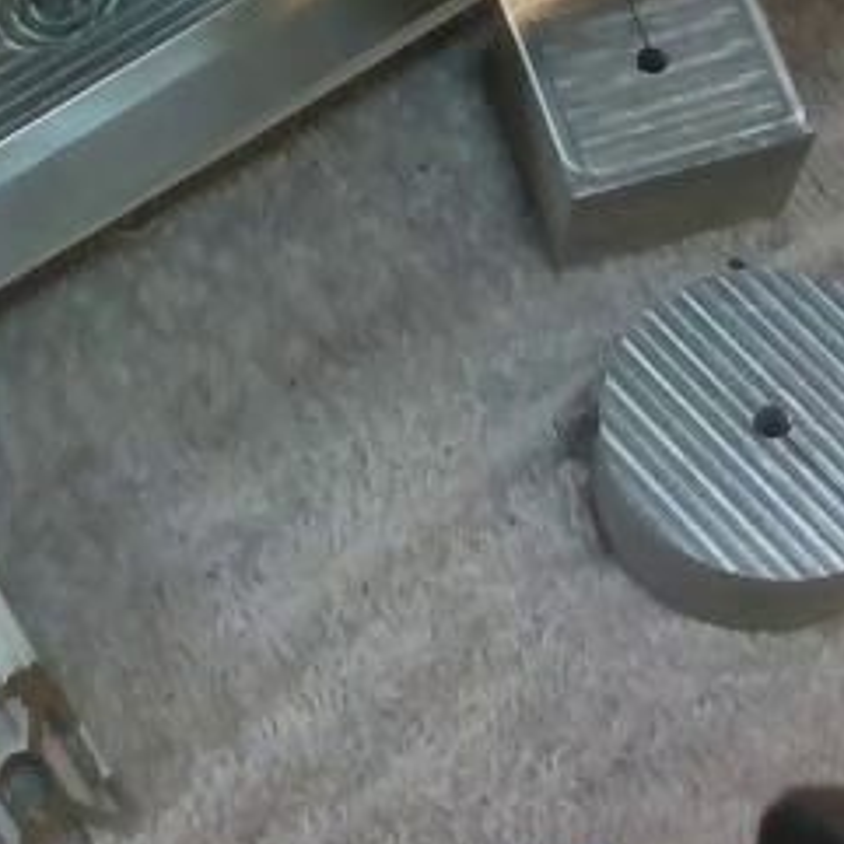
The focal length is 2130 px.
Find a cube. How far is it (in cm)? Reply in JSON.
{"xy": [653, 103], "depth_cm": 33.9}
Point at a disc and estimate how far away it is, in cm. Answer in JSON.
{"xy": [768, 450], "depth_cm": 31.6}
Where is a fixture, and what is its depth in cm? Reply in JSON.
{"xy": [103, 183], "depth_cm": 34.1}
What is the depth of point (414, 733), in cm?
33.5
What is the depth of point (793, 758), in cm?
32.5
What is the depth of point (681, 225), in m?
0.353
